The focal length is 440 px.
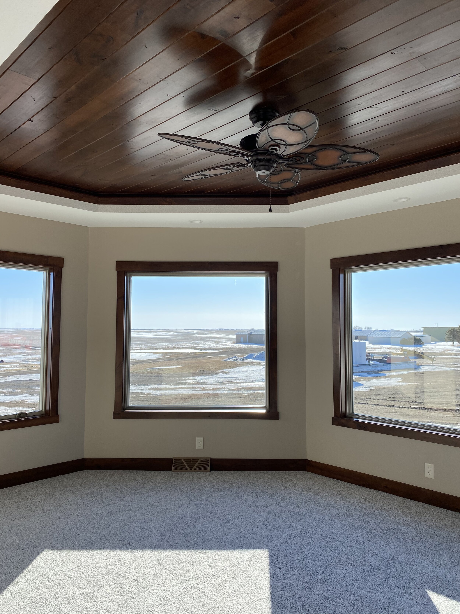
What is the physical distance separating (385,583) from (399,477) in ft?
4.62

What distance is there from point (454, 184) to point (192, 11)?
2331 millimetres

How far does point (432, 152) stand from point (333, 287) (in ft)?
5.27

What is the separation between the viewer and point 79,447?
4.46m

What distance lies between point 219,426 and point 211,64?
3324 mm

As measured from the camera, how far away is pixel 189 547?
289 cm

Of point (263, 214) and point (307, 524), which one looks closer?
point (307, 524)

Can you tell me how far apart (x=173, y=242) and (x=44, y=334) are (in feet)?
5.10

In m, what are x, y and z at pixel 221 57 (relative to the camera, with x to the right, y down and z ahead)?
(-0.04, -1.13, 2.02)

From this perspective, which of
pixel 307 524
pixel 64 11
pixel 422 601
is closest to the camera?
pixel 64 11

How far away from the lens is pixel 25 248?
163 inches

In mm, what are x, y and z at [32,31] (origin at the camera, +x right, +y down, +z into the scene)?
(-824, -1146, 1849)

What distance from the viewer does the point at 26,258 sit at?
413cm

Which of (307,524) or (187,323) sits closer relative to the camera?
(307,524)

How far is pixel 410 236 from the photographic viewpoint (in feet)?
12.5

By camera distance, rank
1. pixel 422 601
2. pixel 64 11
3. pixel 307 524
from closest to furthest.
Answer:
pixel 64 11
pixel 422 601
pixel 307 524

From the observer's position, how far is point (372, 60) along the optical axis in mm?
2051

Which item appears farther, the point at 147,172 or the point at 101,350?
the point at 101,350

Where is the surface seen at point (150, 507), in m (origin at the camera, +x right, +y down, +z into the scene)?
(-0.63, 1.58, 3.51)

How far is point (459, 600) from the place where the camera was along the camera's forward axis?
2.32 m

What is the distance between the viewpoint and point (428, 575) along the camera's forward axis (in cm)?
257

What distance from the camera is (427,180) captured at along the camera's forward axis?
314 centimetres

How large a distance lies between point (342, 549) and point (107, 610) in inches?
58.7
